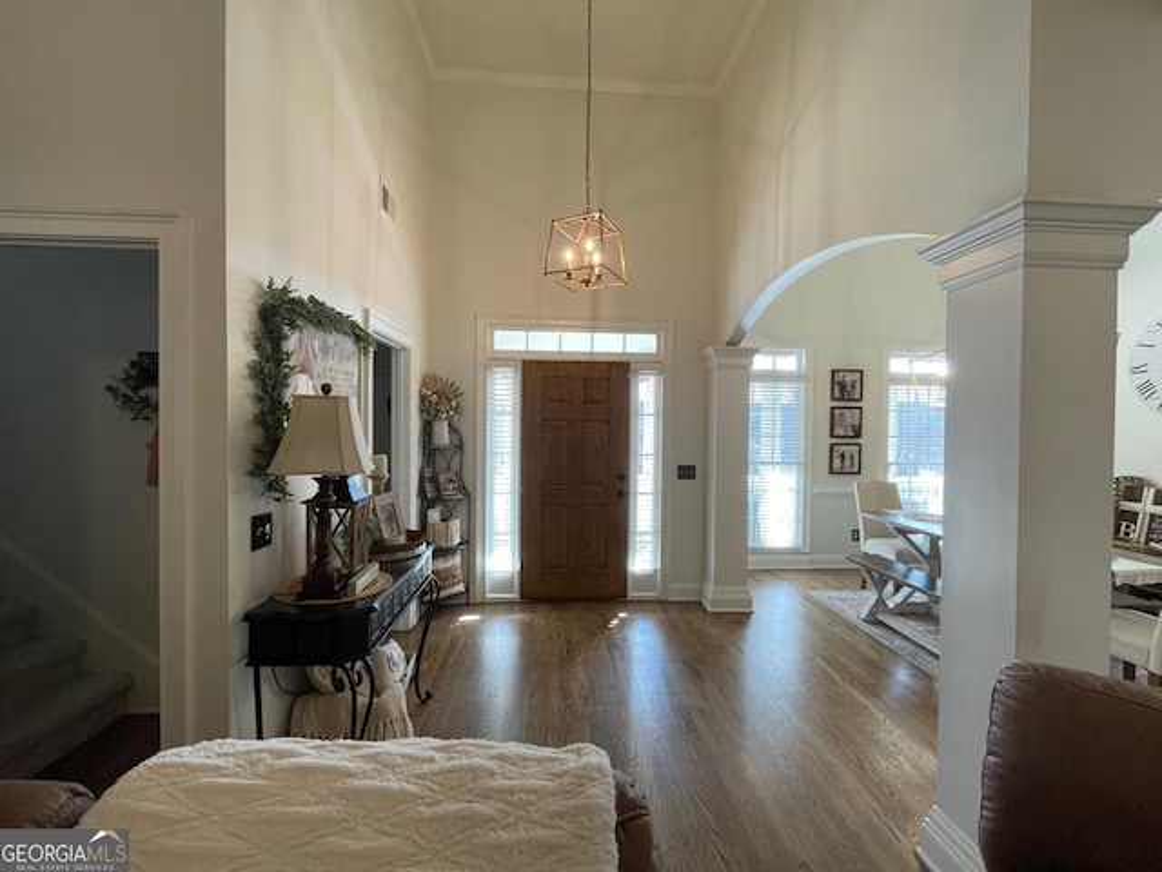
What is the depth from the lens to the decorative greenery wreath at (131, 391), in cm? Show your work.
Edge pixels: (138, 351), (138, 421)
Actual span across the view ≈ 35.0 cm
Span in the image = 421 - 351 = 70 px
Focal length ≈ 530 px
Depth = focal length * actual span / span in the image = 530 * 35.0 / 70 = 265.0 cm
